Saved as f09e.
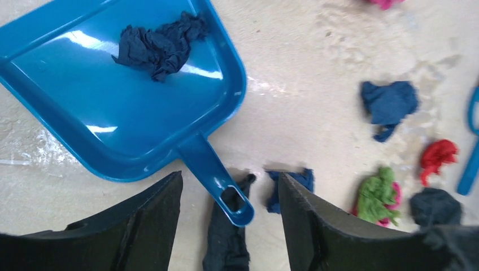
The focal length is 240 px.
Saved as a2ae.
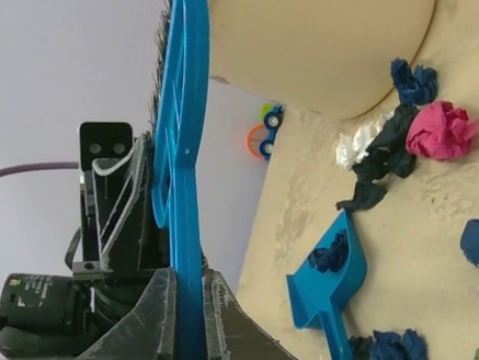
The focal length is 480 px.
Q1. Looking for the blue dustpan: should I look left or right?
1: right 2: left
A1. 1

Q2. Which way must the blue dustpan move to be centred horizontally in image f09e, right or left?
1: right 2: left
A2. 1

